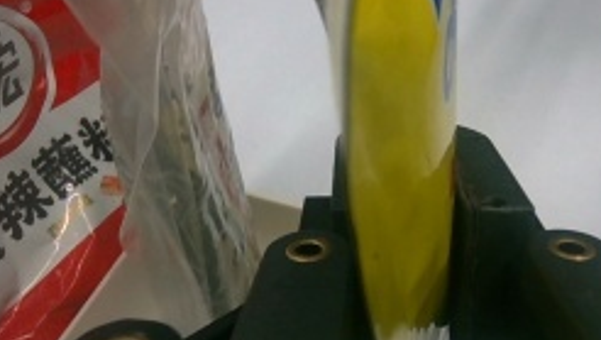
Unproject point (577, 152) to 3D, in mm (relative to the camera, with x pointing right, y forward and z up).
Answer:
(184, 331, 12)

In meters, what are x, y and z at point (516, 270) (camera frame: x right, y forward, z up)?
(0.033, 0.076, -0.015)

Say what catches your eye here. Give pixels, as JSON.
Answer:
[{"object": "yellow pouch", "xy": [401, 143]}]

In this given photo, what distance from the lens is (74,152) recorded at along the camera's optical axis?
285mm

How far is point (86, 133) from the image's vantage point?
0.948 feet

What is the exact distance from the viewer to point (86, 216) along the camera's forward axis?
0.281 meters

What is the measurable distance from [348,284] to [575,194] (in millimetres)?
290

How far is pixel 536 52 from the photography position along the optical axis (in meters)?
0.403

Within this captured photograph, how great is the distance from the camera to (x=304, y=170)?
0.376 metres

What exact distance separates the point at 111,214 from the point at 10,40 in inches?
3.63

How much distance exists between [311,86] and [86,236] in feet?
0.719

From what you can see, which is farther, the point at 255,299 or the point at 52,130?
the point at 52,130

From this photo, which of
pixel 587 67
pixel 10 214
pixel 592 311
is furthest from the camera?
pixel 587 67

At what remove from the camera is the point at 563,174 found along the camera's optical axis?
1.057 ft

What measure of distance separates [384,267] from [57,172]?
239 mm

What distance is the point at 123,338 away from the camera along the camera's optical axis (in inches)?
2.63

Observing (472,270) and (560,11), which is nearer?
(472,270)

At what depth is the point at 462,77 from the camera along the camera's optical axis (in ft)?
1.322
